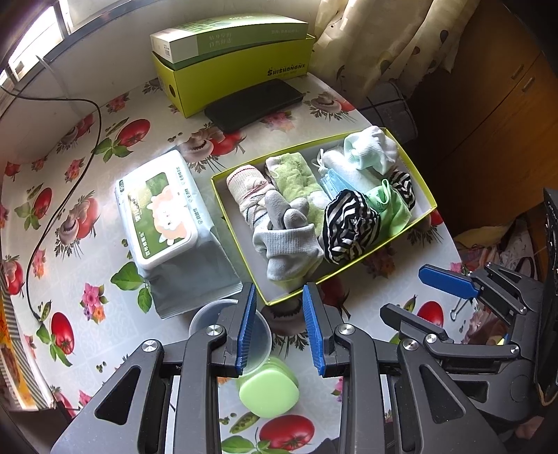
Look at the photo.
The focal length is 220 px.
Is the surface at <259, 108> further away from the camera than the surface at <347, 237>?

Yes.

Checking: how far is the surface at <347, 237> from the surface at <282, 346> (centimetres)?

14.0

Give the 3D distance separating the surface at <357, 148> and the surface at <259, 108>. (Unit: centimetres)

17.4

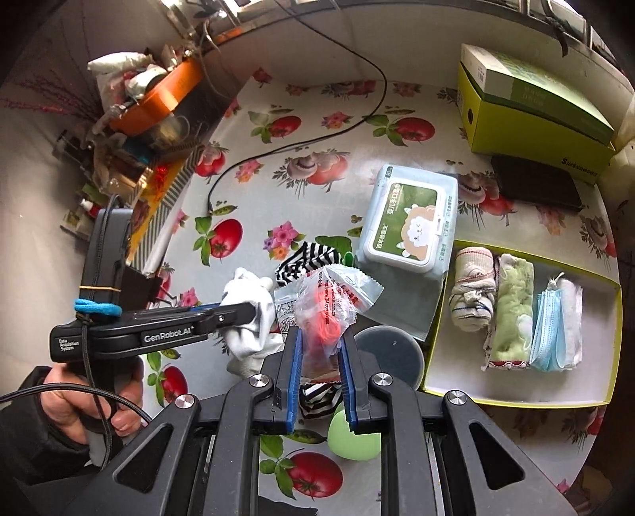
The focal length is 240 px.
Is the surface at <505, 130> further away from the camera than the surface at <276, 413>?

Yes.

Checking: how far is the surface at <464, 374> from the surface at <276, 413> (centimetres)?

21.9

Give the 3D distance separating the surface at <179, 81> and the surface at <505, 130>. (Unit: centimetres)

64.0

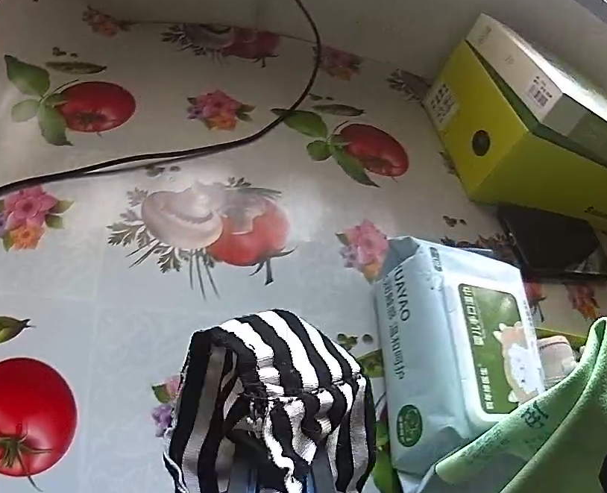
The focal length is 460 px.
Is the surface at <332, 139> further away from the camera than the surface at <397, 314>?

Yes.

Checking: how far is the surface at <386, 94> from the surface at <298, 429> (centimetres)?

44.7

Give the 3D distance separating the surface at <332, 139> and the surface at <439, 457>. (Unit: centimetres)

28.3

